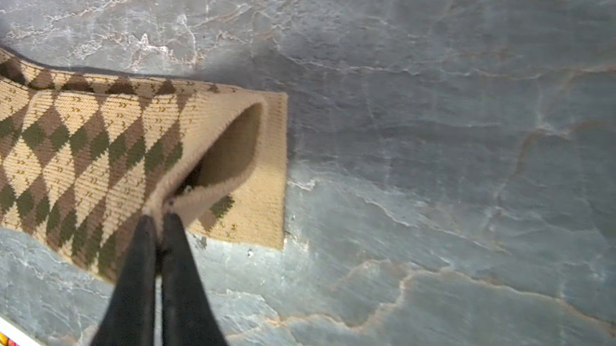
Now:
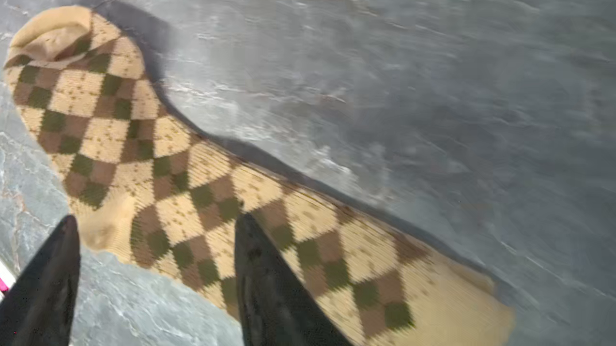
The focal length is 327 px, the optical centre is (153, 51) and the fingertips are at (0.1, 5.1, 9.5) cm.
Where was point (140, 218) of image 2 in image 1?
out of view
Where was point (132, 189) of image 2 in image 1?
out of view
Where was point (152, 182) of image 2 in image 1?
out of view
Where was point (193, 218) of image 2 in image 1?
[31, 160]
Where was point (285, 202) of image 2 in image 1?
[102, 112]
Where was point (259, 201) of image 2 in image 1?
[81, 120]
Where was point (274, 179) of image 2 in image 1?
[89, 94]
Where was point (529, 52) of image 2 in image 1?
out of view
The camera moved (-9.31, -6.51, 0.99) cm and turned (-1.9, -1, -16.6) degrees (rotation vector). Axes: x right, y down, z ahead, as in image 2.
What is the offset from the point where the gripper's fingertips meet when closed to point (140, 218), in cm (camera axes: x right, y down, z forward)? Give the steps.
Match in image 1: out of view, so can't triangulate
Estimated depth ≈ 19.6 cm
Right of the camera ≈ -0.8 cm
Down from the camera ≈ 9.4 cm
From the fingertips = (right, down, depth) - fingertips = (-0.8, 9.4, 19.6) - (0.1, 5.1, 9.5) = (-0.9, 4.3, 10.1) cm
If I closed now, would that point be between the fingertips? no
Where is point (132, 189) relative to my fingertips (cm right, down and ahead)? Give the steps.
Match in image 1: out of view, so can't triangulate
Estimated depth ≈ 19.8 cm
Right of the camera ≈ -1.3 cm
Down from the camera ≈ 7.8 cm
From the fingertips = (right, down, depth) - fingertips = (-1.3, 7.8, 19.8) - (0.1, 5.1, 9.5) = (-1.4, 2.7, 10.3) cm
If I closed now, would that point be between the fingertips? no
